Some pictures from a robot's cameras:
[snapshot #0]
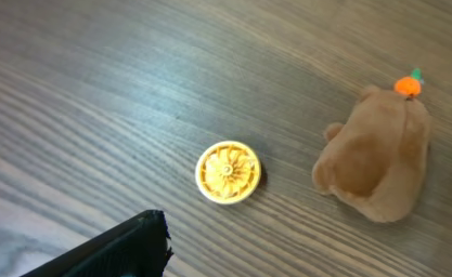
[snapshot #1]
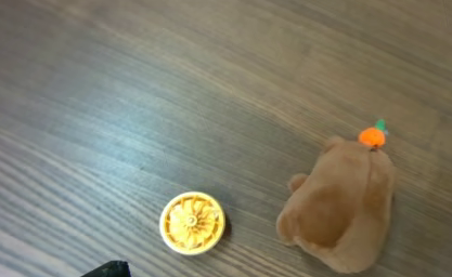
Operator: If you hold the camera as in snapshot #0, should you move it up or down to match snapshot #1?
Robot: up
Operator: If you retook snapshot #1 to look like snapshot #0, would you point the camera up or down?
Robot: down
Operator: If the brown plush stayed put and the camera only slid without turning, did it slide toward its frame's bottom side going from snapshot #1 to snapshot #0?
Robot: yes
